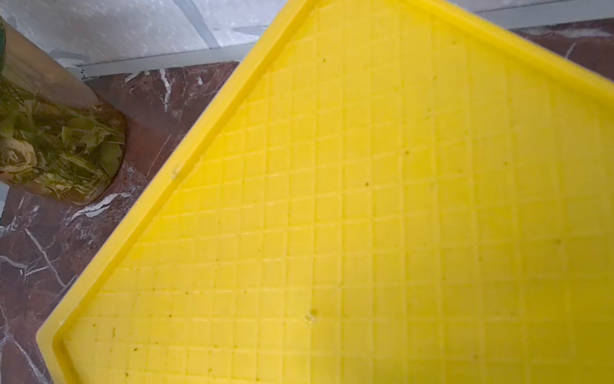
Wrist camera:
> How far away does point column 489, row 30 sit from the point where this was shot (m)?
0.153 m
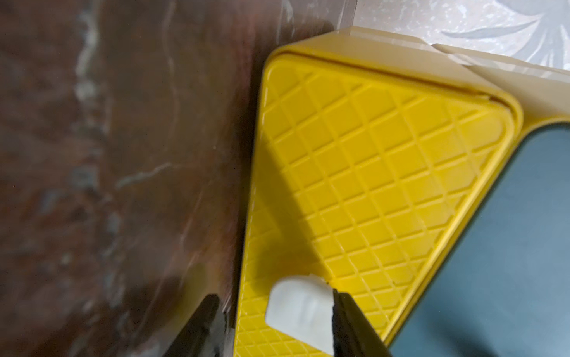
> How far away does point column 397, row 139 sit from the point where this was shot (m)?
0.077 m
